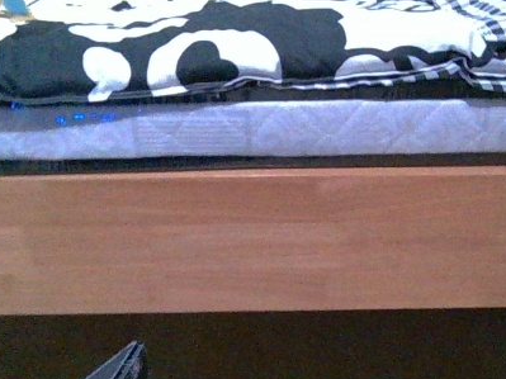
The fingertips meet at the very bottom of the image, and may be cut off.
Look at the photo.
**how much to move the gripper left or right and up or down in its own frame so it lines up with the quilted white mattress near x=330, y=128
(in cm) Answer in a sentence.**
Shift 1.1 cm right and 7.5 cm down.

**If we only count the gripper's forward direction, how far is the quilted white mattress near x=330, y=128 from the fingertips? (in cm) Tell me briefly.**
Around 40.9 cm forward.

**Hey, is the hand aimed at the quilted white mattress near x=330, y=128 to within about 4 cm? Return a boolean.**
false

